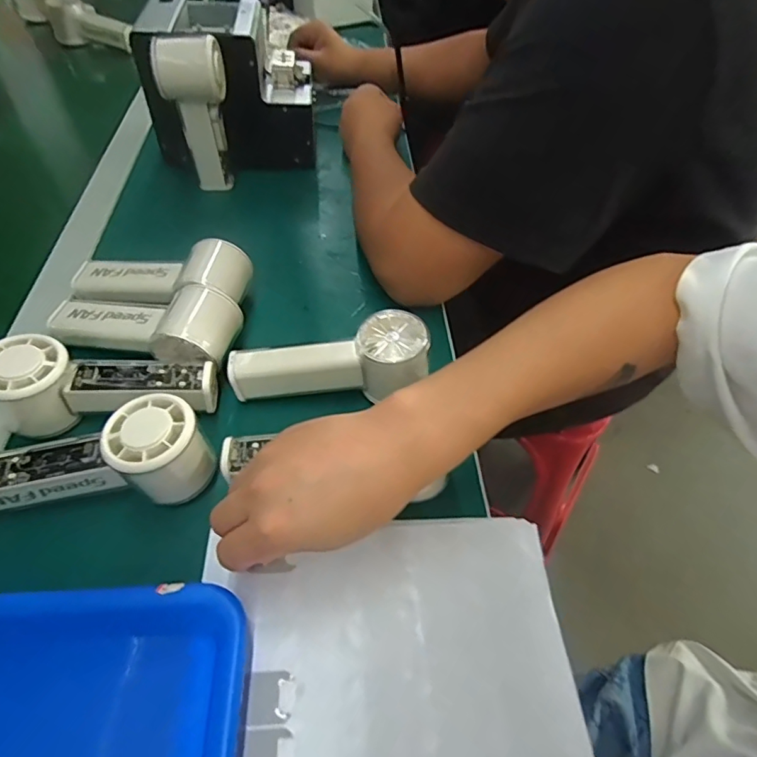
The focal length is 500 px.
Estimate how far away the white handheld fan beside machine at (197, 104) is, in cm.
53.5
